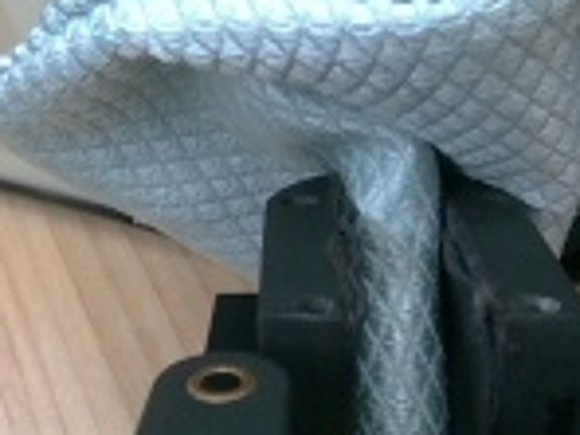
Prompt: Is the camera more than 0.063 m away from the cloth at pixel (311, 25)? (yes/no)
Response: yes

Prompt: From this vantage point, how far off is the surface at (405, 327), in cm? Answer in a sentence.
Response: The range from the camera to the surface at (405, 327) is 8.5 cm.

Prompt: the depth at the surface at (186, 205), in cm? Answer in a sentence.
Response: Measured from the camera, the surface at (186, 205) is 10.5 cm away.

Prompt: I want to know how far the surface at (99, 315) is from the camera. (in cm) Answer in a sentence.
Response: The surface at (99, 315) has a depth from the camera of 15.3 cm.

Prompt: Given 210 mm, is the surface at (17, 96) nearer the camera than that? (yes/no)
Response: yes

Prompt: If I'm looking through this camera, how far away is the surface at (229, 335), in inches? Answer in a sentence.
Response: The estimated depth of the surface at (229, 335) from the camera is 3.3 in.

